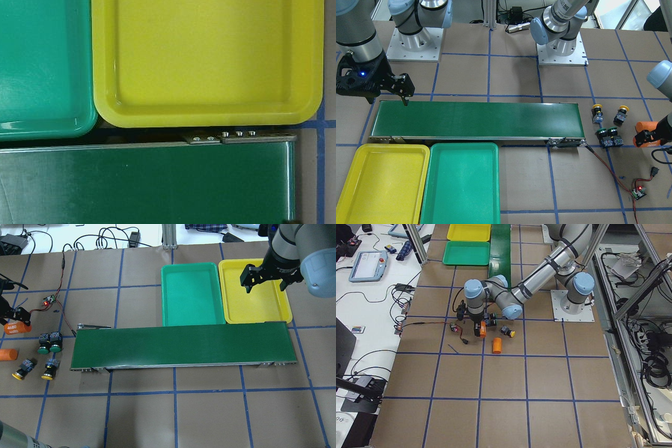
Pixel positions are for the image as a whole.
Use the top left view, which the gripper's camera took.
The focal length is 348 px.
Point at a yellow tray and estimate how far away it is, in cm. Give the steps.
Location: (206, 23)
Edges: (92, 26), (323, 26)
Span in pixels = 323 - 92 = 231 px
Physical span ≈ 26.5 cm
Depth = focal length × physical span / span in pixels = 348 × 26.5 / 231 = 39.9 cm
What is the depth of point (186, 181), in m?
0.360
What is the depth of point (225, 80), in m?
0.425
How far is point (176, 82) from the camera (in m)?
0.422
